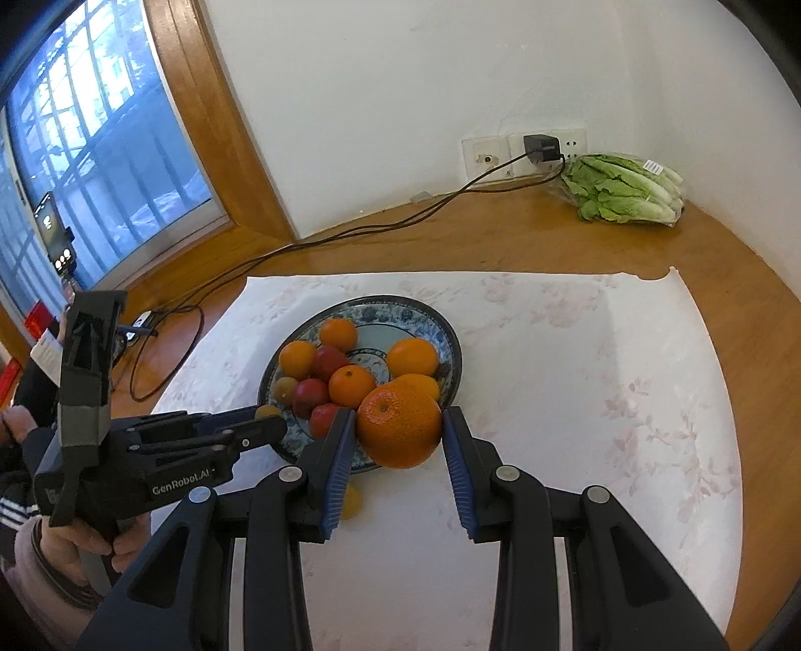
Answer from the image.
Pushing the orange located at [399, 426] to the plate located at [446, 326] moves it, in depth from the camera, farther
The vertical direction in the picture that takes the orange located at [399, 426] to the plate located at [446, 326] is up.
